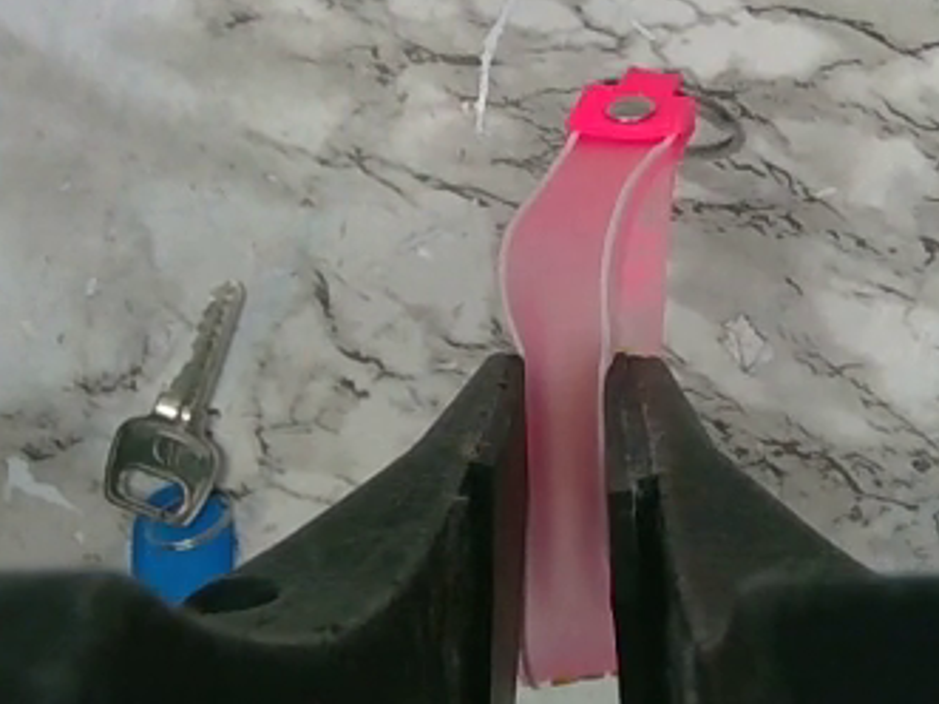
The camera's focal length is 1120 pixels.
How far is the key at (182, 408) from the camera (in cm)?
23.5
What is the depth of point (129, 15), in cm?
24.8
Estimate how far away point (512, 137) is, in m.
0.239
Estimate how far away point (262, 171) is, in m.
0.243
